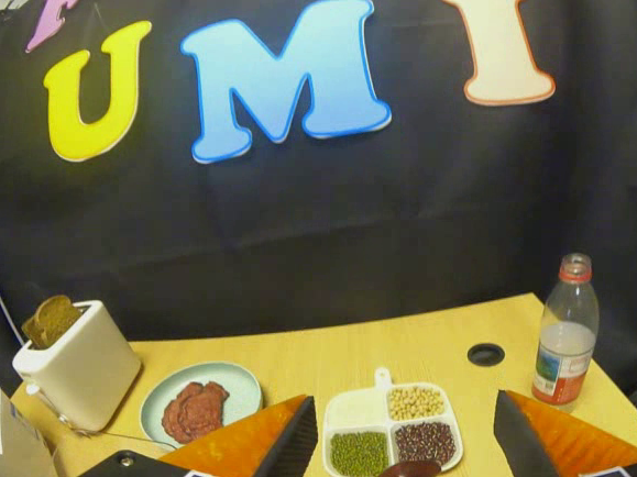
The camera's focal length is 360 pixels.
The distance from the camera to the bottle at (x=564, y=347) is 24.4 centimeters.
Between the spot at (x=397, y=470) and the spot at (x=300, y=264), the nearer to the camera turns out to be the spot at (x=397, y=470).
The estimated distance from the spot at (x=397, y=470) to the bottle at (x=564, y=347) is 21.2 centimeters.
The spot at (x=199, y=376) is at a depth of 51.5 centimeters.
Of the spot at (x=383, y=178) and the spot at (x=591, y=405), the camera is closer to the spot at (x=591, y=405).
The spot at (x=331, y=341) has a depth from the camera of 56.3 centimeters.
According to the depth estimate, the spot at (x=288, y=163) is 53.5 centimeters from the camera.
